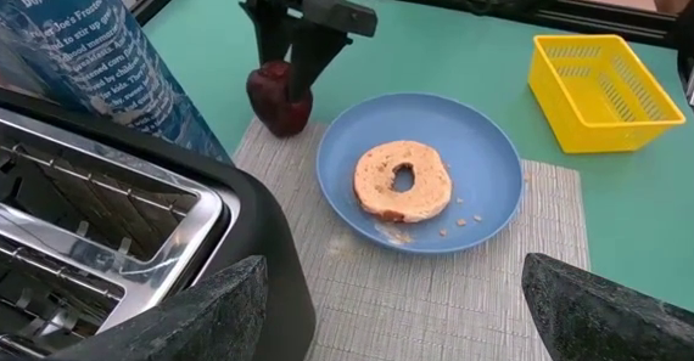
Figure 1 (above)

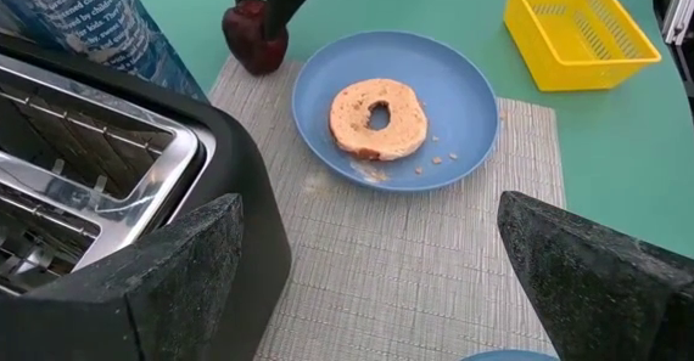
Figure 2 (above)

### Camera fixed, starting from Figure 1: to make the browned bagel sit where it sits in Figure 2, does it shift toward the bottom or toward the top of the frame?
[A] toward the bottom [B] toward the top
[B]

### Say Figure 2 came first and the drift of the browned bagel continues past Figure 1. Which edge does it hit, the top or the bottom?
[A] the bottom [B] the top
[A]

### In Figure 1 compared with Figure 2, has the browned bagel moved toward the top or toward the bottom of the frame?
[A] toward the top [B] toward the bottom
[B]

